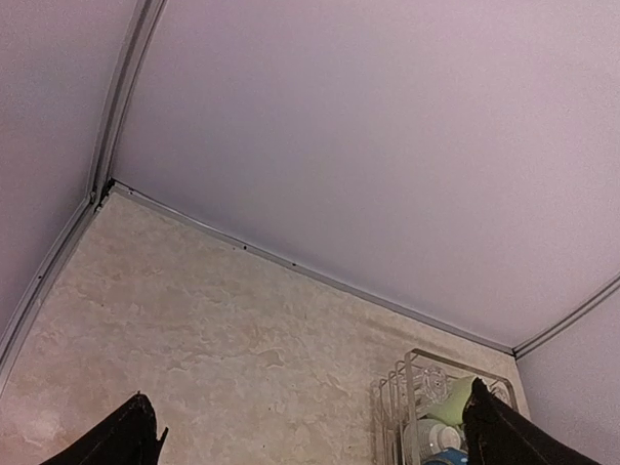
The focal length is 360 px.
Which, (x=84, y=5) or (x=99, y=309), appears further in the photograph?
(x=99, y=309)

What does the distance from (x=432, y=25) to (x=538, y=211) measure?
0.419 m

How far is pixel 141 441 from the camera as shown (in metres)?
0.082

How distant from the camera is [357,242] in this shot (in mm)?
669

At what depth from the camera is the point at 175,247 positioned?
559mm

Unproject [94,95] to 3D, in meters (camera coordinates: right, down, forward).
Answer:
(-0.275, -0.176, 0.385)

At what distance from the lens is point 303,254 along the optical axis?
694 mm

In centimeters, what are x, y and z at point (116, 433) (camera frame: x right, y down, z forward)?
(-4.8, 5.0, 7.1)

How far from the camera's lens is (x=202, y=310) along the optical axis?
0.511m

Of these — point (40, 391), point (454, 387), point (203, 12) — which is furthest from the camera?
point (454, 387)

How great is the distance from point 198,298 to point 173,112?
28.2 centimetres

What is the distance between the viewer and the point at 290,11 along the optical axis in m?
0.397

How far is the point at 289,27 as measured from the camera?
1.352 ft

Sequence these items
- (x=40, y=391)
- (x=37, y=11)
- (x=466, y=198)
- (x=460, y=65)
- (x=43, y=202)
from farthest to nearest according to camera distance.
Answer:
1. (x=466, y=198)
2. (x=460, y=65)
3. (x=43, y=202)
4. (x=40, y=391)
5. (x=37, y=11)

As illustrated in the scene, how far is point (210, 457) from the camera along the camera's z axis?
14.66 inches

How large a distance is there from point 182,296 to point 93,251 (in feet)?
0.498

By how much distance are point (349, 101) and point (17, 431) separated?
1.941 feet

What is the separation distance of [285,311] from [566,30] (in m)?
0.634

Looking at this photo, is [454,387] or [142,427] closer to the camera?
[142,427]

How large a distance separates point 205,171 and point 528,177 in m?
0.555

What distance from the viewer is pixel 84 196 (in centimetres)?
52.9

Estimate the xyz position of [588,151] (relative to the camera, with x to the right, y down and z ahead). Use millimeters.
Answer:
(502, -148, 507)

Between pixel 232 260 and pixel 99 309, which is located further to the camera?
pixel 232 260
